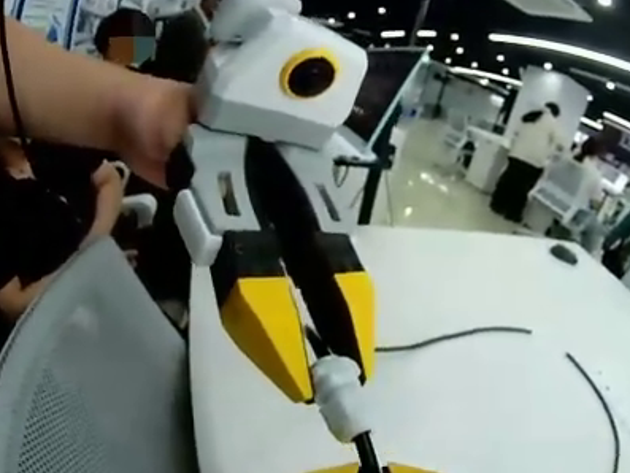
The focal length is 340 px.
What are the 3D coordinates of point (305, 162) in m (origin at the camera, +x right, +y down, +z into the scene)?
(-0.006, -0.039, 0.174)

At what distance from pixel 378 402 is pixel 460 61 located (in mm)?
6747

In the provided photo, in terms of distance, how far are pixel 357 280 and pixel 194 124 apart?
11.0 centimetres

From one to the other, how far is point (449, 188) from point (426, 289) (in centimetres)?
357.5

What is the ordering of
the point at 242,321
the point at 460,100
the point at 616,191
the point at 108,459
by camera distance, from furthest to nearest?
1. the point at 460,100
2. the point at 616,191
3. the point at 108,459
4. the point at 242,321

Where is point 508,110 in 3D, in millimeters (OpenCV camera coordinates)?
(3240, -2403, 4935)

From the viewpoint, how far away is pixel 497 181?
11.793ft

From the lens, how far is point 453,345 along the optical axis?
41.7 centimetres

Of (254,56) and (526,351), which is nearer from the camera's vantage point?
(254,56)

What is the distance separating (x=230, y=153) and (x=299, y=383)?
4.19 inches

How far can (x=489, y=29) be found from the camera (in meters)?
4.28

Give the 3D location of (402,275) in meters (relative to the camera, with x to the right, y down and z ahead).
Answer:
(0.148, 0.065, 0.555)

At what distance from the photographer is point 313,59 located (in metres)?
0.14

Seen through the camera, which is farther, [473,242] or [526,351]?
[473,242]

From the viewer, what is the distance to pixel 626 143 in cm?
222.5

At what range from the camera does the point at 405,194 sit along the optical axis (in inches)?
129.60

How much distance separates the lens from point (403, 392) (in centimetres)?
33.9

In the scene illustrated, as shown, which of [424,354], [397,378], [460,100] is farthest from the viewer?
[460,100]

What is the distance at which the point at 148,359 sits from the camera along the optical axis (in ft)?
0.93

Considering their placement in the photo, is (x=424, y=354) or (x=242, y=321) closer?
(x=242, y=321)

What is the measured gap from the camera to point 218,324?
0.40 meters

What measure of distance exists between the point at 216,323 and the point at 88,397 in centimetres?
21.7

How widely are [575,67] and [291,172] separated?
6.47 metres
